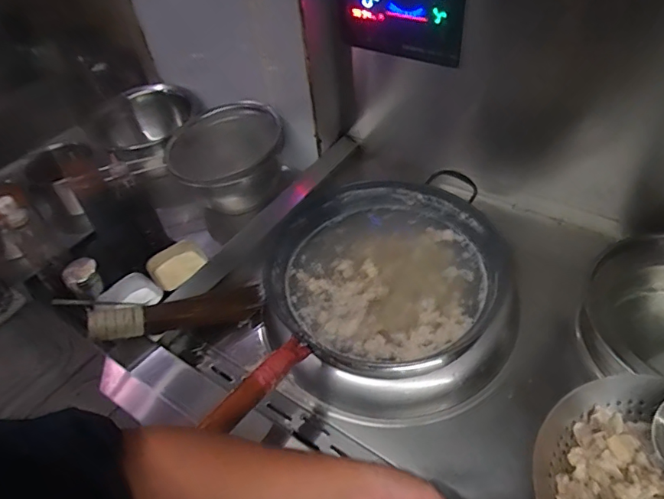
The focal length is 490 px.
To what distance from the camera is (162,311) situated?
78.1cm

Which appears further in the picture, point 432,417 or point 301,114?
point 301,114

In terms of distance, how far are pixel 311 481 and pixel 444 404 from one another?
33.6 cm

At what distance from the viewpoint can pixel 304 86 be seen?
0.95m

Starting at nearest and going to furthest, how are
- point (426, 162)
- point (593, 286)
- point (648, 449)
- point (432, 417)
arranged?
point (648, 449)
point (432, 417)
point (593, 286)
point (426, 162)

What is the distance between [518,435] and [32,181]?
101.7 cm

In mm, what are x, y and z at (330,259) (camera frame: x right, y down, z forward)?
(-3, 16, 831)

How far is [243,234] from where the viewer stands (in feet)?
3.06

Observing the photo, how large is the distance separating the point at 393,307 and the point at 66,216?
759 mm

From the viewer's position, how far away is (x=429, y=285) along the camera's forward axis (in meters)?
0.78

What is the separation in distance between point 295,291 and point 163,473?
0.42m

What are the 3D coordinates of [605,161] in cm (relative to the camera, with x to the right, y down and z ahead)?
(56.0, -17.9, 99.5)

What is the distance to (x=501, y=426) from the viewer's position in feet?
2.31

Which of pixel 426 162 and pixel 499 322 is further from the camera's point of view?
pixel 426 162

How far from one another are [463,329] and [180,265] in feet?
1.81

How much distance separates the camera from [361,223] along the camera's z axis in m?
0.88

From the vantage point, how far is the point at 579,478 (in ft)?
1.96

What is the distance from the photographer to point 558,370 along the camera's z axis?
2.564ft

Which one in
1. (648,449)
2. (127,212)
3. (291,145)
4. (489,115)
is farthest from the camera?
(489,115)

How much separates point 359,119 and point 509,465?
2.593 ft

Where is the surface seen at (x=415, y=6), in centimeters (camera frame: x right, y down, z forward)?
(14.3, -41.5, 83.1)

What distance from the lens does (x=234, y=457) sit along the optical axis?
429 millimetres

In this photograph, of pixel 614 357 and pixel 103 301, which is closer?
pixel 614 357
